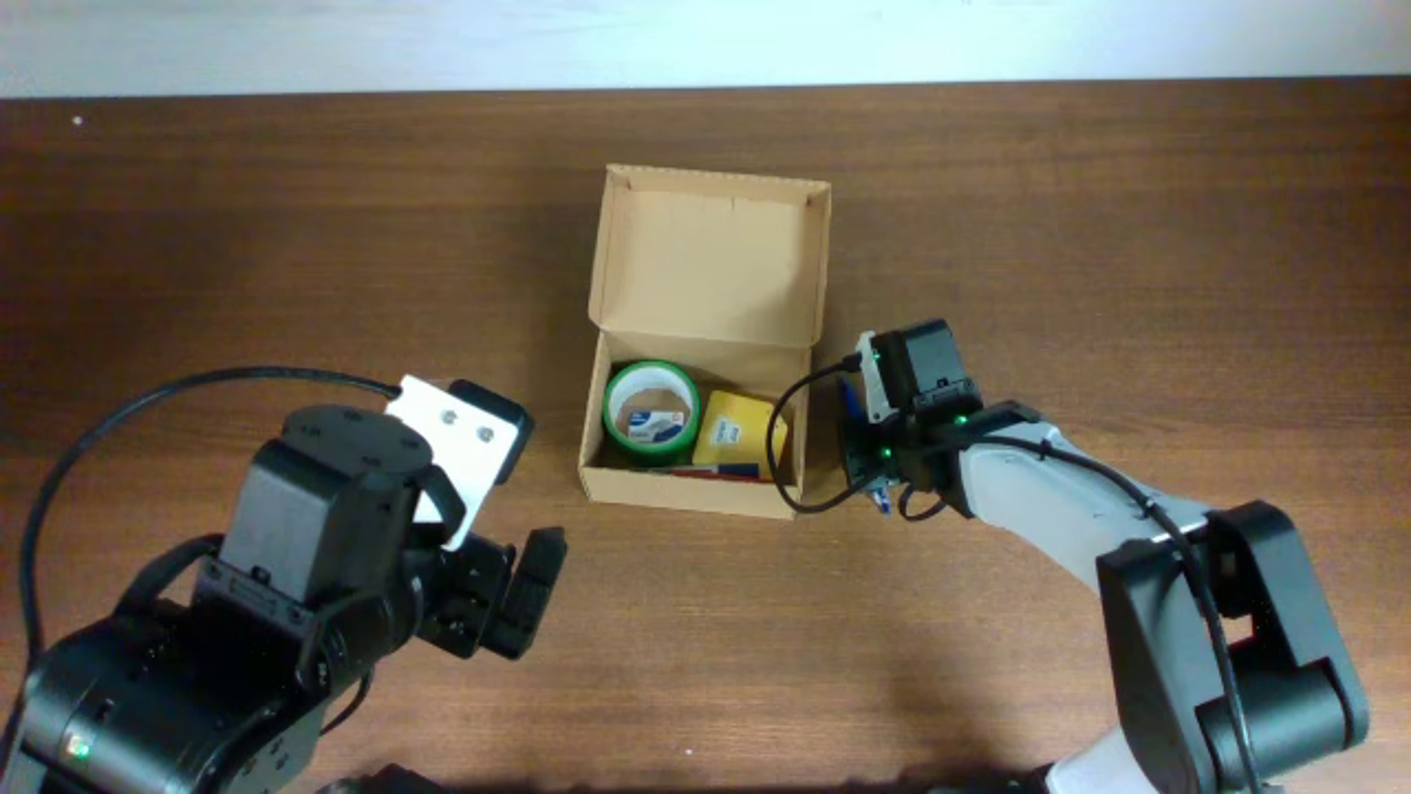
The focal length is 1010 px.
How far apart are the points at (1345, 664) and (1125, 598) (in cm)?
10.7
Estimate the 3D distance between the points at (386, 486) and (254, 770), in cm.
10.7
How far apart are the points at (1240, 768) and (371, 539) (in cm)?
39.7
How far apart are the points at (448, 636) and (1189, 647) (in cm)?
35.5
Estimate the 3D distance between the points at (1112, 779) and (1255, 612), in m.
0.150
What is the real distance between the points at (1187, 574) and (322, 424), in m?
0.412
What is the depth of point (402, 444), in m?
0.407
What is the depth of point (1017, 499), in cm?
61.2
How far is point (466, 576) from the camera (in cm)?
49.8
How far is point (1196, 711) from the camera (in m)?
0.458
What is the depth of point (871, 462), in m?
0.853
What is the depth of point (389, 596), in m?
0.445
